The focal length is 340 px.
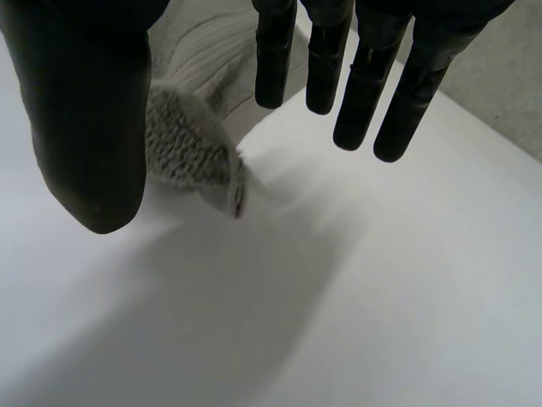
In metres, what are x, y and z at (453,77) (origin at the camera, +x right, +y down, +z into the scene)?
(0.320, -0.221, 0.587)

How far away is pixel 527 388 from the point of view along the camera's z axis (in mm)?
215

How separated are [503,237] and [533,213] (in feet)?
0.373

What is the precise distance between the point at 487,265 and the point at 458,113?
36.3cm

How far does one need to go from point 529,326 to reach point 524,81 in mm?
453

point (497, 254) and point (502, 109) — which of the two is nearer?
point (497, 254)

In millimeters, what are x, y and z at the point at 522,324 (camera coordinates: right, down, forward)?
(188, 90, 253)

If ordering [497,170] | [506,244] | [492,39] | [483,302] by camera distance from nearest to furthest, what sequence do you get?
[483,302], [506,244], [497,170], [492,39]

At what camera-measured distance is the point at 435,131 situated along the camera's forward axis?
0.461 meters

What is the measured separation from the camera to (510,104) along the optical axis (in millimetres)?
557

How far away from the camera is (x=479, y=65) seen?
55.9 cm

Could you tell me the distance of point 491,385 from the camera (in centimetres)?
20.6

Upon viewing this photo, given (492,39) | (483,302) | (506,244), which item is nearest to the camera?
(483,302)

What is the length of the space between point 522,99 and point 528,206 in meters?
0.243

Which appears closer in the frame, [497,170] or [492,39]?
[497,170]

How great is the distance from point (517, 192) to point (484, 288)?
0.230 meters

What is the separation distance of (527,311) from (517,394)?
0.082 meters

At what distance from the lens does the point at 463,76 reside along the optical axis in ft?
1.896

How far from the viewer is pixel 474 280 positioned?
0.859 ft

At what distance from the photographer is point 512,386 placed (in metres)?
0.211

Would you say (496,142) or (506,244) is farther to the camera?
(496,142)

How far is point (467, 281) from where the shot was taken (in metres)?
0.258

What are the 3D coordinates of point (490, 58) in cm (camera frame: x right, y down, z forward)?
(35.8, -23.7, 54.7)
